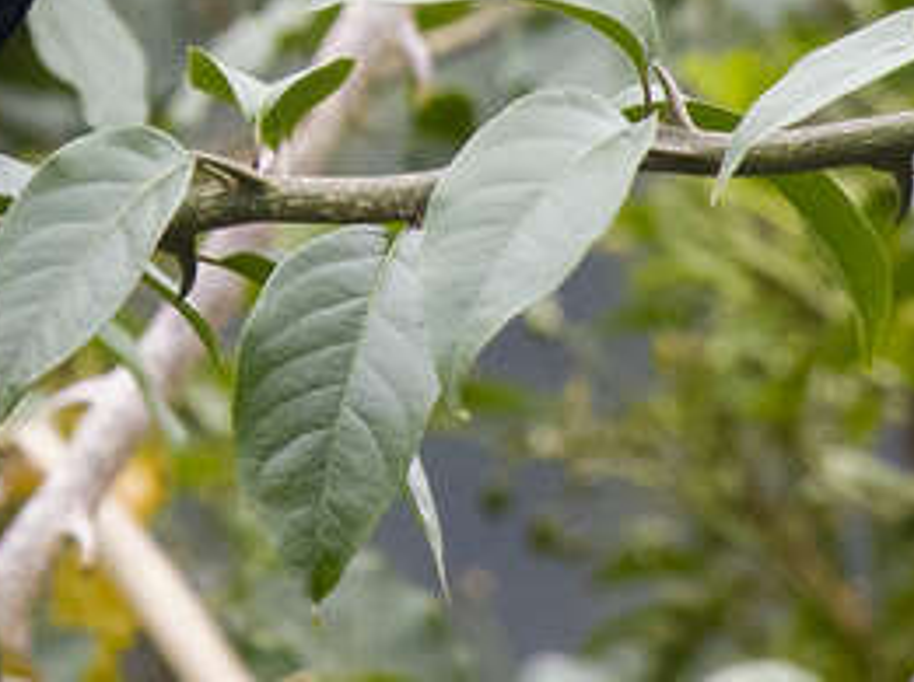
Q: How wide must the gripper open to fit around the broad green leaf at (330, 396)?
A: 1.4 inches
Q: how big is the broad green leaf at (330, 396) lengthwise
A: 2.7 inches
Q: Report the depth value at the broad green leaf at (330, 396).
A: 26.0 inches
